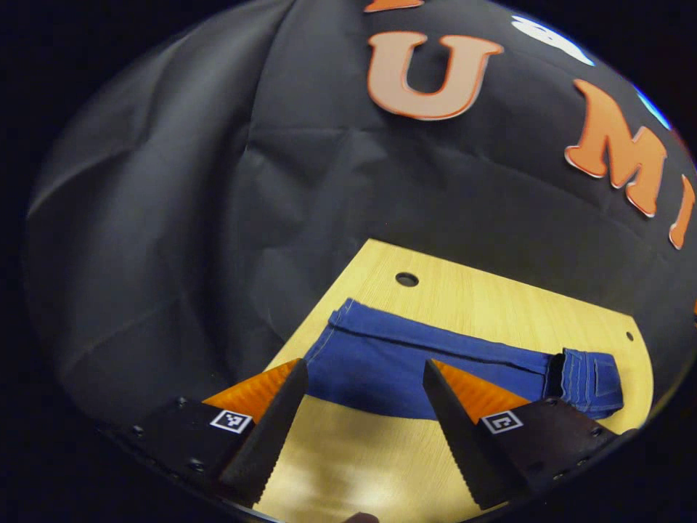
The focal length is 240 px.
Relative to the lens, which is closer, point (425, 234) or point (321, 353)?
point (321, 353)

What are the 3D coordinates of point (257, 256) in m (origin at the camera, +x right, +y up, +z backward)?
(-0.262, 0.016, -0.631)

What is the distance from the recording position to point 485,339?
372mm

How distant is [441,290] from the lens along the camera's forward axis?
1.558ft

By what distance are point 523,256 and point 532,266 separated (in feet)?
0.165

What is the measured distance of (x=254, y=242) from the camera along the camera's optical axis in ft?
1.979

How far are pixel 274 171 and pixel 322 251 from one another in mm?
274

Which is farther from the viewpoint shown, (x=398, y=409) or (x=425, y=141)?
(x=425, y=141)

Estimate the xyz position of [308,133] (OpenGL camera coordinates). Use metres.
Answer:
(-0.092, 0.316, -0.430)

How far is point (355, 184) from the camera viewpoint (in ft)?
1.629

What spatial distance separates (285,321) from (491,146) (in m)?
0.793

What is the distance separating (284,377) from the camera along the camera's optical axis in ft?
0.389

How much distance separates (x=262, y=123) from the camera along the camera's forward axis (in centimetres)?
41.9

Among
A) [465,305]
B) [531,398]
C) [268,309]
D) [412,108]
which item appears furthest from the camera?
[268,309]

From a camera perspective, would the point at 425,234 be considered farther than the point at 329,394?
Yes

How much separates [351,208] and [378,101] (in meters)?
0.290

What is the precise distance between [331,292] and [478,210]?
0.363 m

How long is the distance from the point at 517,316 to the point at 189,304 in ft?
2.588

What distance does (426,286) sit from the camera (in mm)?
480

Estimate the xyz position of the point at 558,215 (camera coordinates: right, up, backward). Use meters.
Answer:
(0.455, 0.122, -0.342)

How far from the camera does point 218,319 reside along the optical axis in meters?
0.584

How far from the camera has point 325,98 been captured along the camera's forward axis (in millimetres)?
367

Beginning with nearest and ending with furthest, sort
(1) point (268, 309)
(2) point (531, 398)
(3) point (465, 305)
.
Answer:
1. (2) point (531, 398)
2. (3) point (465, 305)
3. (1) point (268, 309)
